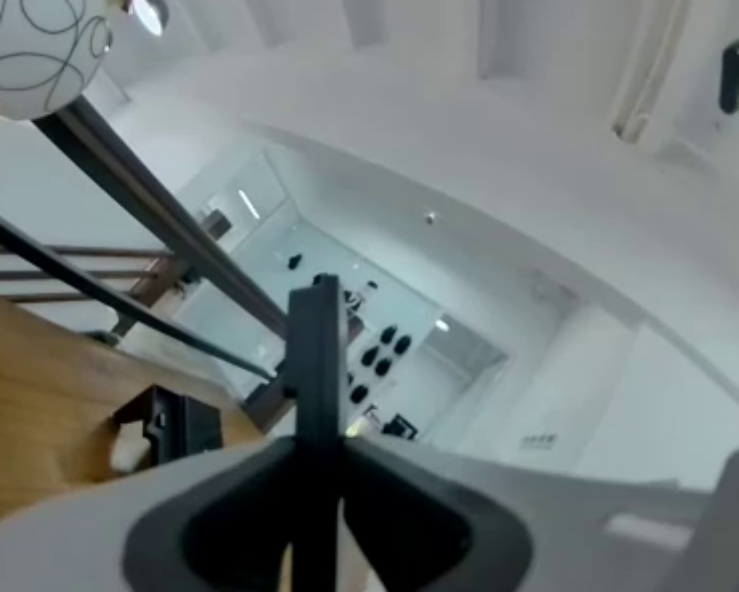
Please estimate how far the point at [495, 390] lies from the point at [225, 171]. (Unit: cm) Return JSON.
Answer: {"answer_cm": 390.9}
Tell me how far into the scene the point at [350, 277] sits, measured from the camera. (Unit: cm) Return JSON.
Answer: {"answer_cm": 406.8}
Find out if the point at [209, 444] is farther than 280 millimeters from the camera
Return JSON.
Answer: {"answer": true}
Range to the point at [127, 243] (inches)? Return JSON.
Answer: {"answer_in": 66.4}
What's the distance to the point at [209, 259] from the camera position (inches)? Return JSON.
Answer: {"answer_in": 25.0}
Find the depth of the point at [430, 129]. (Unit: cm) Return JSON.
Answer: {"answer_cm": 210.3}
